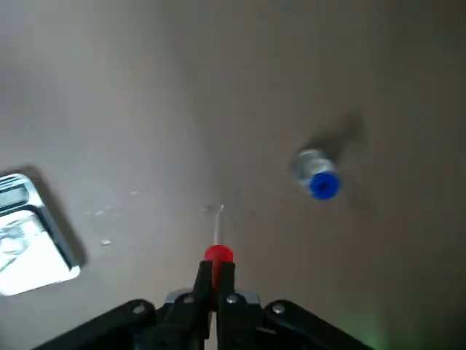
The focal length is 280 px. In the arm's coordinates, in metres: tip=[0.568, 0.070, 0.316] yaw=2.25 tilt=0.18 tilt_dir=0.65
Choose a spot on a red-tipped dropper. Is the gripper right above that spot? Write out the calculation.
Red-tipped dropper: pixel (218, 252)
Going straight down, the gripper lands at: (230, 153)
Gap right in the picture ≈ 0.000 m
Gap up in the picture ≈ 0.008 m (measured in the arm's xy plane; from this camera angle, the point appears below the landing spot)
Picture right, in the arm's axes = (cos(yaw), sin(yaw)) = (cos(2.25), sin(2.25)) = (-0.628, 0.778)
Picture up, in the arm's axes = (-sin(yaw), cos(yaw)) = (-0.778, -0.628)
Move = gap right * picture right + gap up * picture up = 0.000 * (-0.628, 0.778) + 0.008 * (-0.778, -0.628) = (-0.006, -0.005) m
New position = tip + move = (0.568, 0.070) + (-0.006, -0.005) = (0.562, 0.065) m
Length of the move = sqrt((-0.006)^2 + (-0.005)^2) = 0.008 m
Lined up (within 0.02 m)? 0.008 < 0.02, so yes
